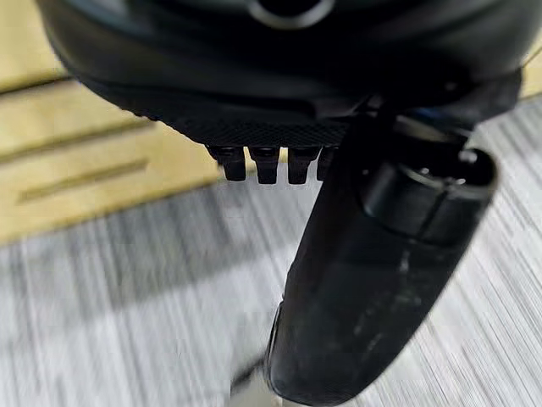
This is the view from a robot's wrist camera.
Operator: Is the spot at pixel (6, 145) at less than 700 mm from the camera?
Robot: Yep
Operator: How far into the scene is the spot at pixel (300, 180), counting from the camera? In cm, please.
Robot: Its depth is about 16.2 cm.
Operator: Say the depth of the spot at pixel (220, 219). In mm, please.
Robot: It's about 602 mm away.
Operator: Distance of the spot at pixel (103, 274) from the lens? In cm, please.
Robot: It's 53.4 cm away.
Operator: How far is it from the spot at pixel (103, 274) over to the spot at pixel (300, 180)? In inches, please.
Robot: approx 21.9 in
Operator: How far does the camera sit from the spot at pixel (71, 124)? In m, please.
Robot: Looks like 0.296 m.
